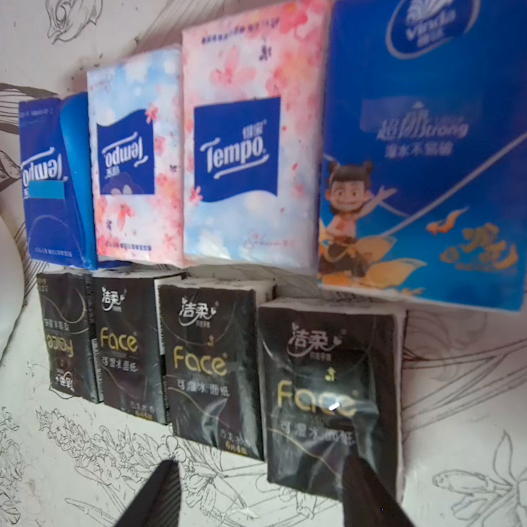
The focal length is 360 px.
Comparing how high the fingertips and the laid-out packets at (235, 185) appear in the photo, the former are lower.
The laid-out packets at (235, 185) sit 82 mm from the gripper's fingertips.
